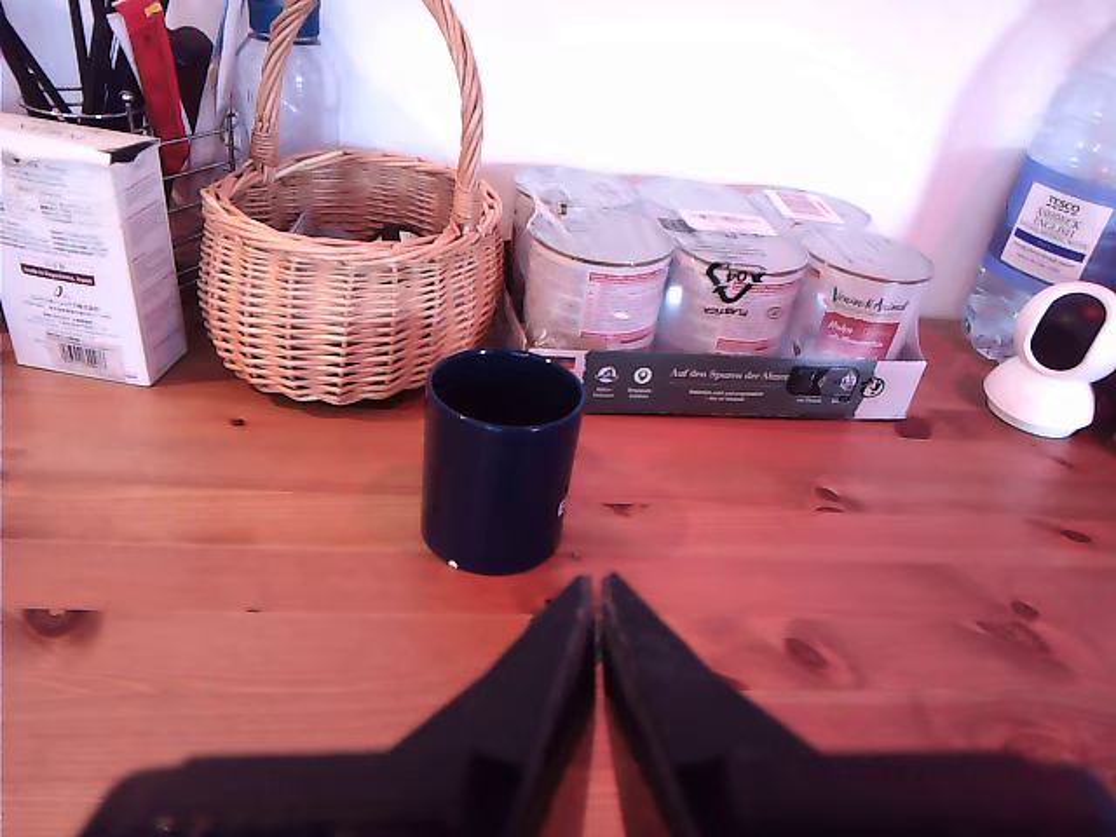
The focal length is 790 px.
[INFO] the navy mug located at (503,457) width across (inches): 3
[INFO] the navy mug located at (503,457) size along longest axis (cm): 12
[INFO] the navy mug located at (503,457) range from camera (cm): 38
